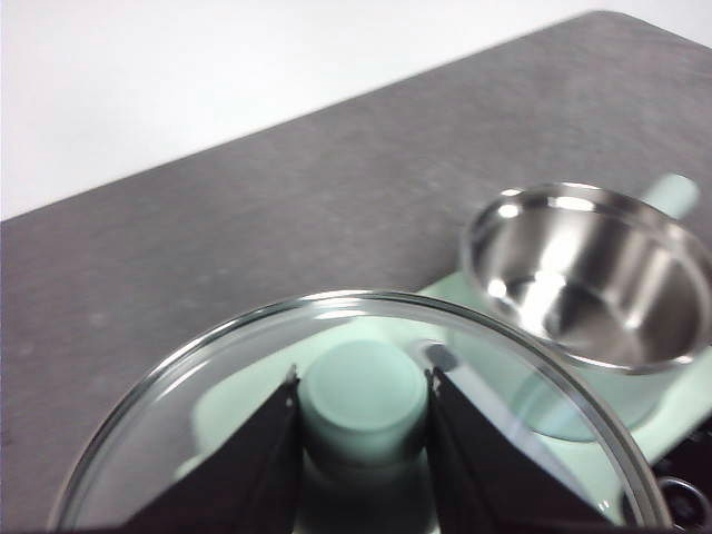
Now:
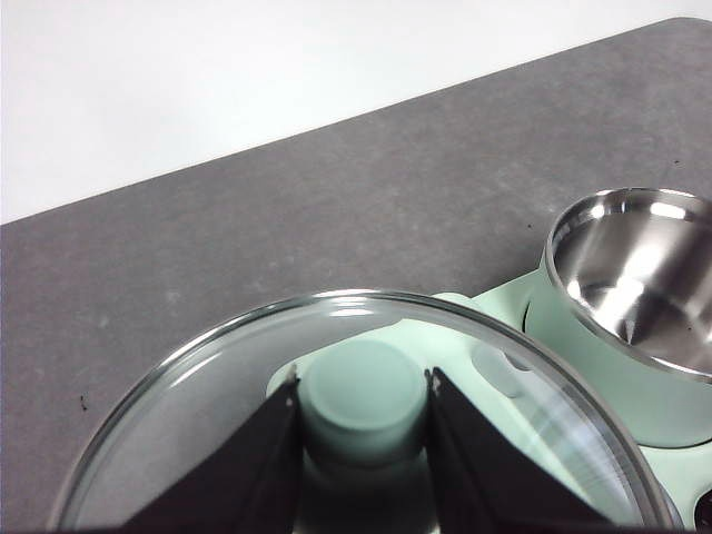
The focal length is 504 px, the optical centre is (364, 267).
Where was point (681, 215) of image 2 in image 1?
[589, 207]
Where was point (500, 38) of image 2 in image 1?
[425, 38]
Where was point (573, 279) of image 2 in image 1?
[493, 277]
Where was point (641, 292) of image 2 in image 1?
[562, 284]
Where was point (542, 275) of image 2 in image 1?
[461, 276]
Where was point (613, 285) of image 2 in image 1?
[534, 279]
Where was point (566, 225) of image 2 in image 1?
[483, 225]
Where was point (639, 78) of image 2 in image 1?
[560, 72]
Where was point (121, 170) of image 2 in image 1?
[39, 190]
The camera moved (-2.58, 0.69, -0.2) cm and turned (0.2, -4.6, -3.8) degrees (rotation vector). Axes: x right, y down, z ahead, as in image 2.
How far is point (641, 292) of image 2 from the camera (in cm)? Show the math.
Same point in image 1: (562, 284)
Lens distortion: small
Without the rotation = (562, 284) rotated by (-0.2, 4.6, 3.8) degrees = (609, 301)
Disparity in x = 609 − 641 = -32 px
Pixels from centre = 609 − 364 = 245 px
Depth = (focal length × move right − pixels from centre × move ahead) ÷ disparity = (504 × (-2.58) − 245 × (-0.2)) ÷ (-32) = (-1300.32 − (-49)) ÷ (-32) = -1251.32 ÷ (-32) = 39.1 cm
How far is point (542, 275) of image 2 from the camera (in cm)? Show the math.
Same point in image 1: (461, 276)
Lens distortion: small
Without the rotation = (461, 276) rotated by (-0.2, 4.6, 3.8) degrees = (503, 286)
Disparity in x = 503 − 542 = -39 px
Pixels from centre = 503 − 364 = 139 px
Depth = (focal length × move right − pixels from centre × move ahead) ÷ disparity = (504 × (-2.58) − 139 × (-0.2)) ÷ (-39) = (-1300.32 − (-27.8)) ÷ (-39) = -1272.52 ÷ (-39) = 32.6 cm
